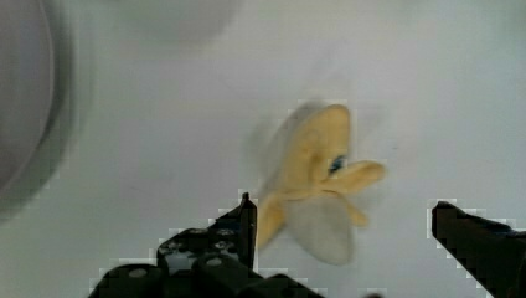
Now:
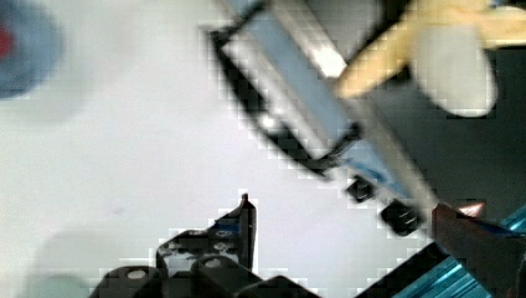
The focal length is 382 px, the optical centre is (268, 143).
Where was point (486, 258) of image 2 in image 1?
on the gripper
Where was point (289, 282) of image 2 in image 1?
on the gripper
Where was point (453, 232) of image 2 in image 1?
on the gripper
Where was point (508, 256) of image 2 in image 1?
on the gripper
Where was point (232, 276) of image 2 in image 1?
on the gripper
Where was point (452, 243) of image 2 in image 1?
on the gripper
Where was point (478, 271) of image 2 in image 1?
on the gripper
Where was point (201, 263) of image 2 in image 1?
on the gripper
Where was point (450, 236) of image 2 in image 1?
on the gripper
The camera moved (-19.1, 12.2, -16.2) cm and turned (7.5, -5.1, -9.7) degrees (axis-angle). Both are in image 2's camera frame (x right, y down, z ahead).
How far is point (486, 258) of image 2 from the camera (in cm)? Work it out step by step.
Same point in image 1: it moves with the camera, so can't triangulate
Depth ≈ 13.2 cm
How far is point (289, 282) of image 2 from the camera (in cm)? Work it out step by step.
Same point in image 1: it moves with the camera, so can't triangulate
Depth ≈ 8.4 cm
